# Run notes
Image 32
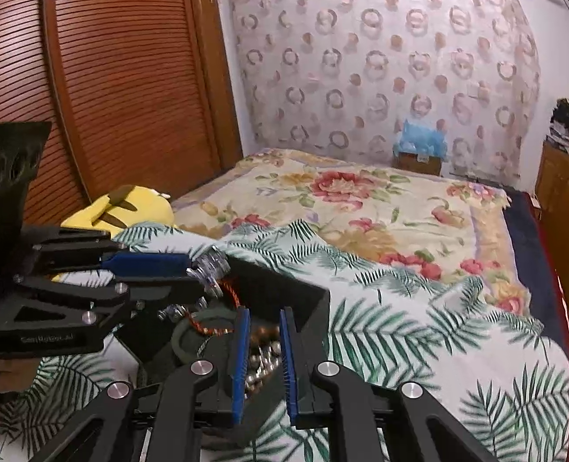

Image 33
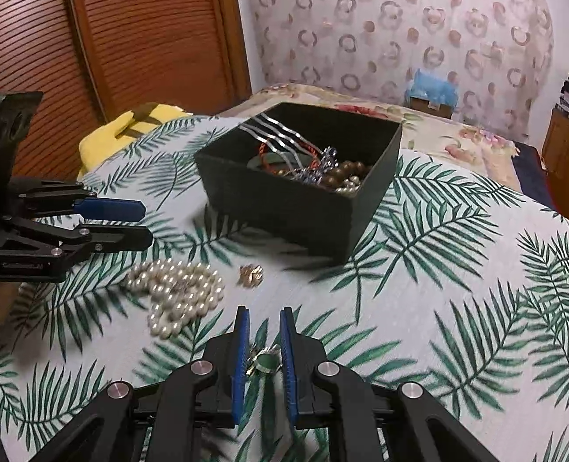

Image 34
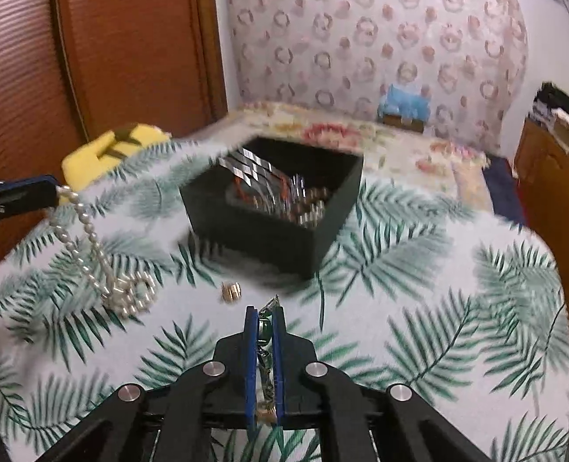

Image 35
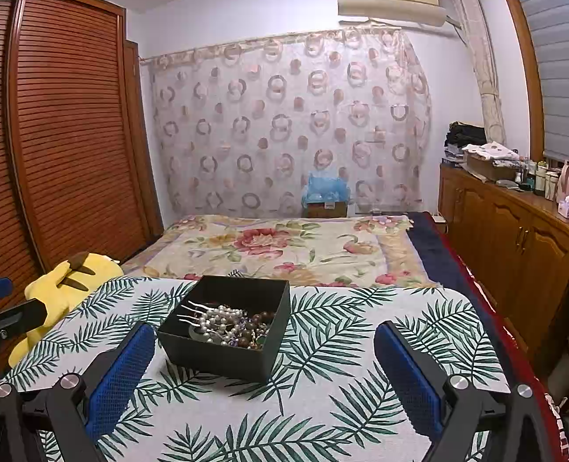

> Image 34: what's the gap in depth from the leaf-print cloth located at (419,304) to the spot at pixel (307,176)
107 mm.
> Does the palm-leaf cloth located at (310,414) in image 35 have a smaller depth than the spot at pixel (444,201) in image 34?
Yes.
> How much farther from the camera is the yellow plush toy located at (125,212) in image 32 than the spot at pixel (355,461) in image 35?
503 mm.
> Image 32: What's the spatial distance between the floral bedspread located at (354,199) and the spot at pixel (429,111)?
1165 mm.
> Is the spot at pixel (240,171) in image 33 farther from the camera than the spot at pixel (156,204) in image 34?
No.
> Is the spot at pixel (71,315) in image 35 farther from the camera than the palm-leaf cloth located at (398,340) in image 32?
Yes.
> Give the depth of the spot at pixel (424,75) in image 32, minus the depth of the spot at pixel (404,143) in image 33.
533 mm.
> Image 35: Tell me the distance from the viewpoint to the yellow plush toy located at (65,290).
569 mm.
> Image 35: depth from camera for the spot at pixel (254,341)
297 mm.
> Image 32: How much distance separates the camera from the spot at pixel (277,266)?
311 mm.
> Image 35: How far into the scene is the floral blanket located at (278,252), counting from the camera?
1202 mm.
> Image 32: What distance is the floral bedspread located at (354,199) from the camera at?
1035 mm.
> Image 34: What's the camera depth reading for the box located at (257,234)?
208 mm.
